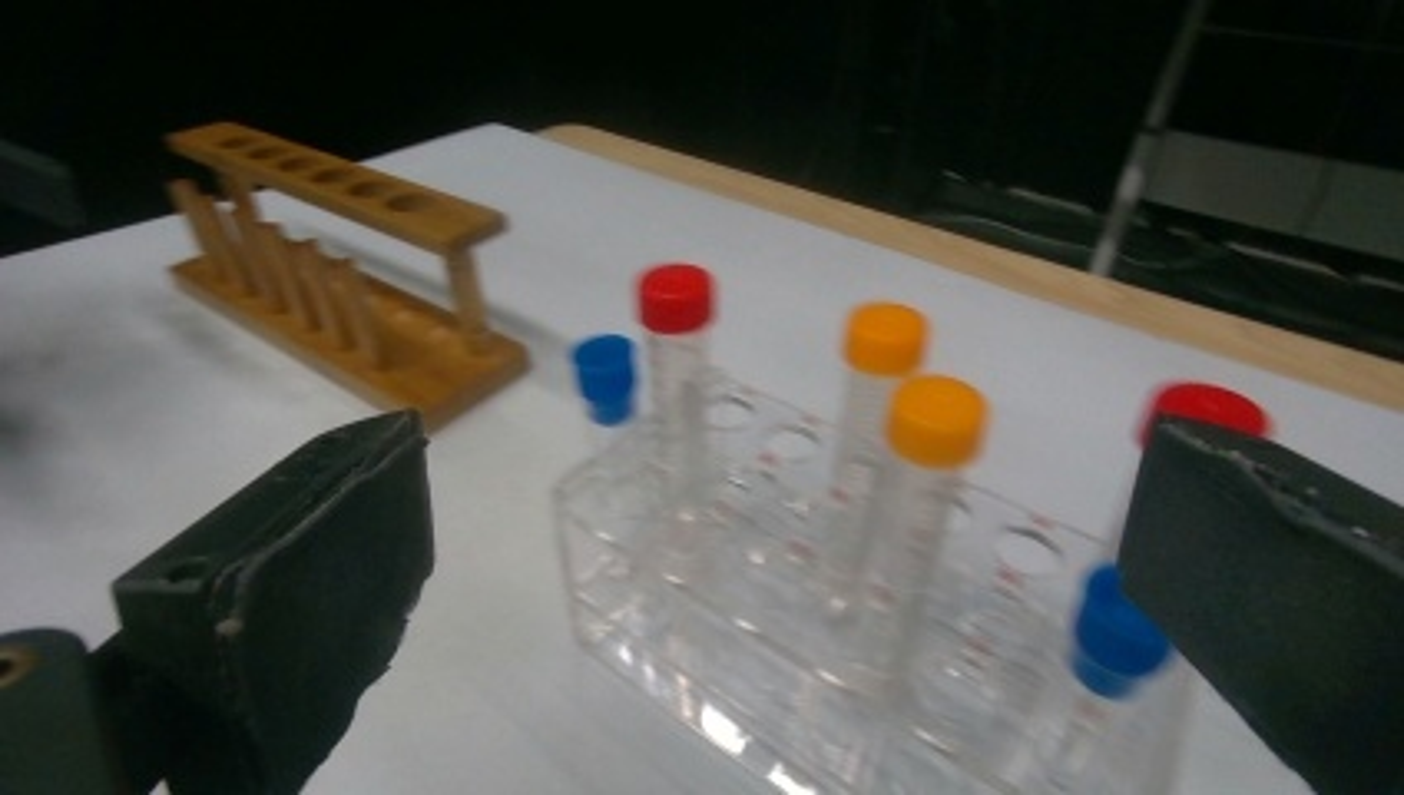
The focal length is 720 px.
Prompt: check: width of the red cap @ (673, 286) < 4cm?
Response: Yes

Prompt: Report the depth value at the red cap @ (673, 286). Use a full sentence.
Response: From where the picture was taken, the red cap @ (673, 286) is about 182mm away.

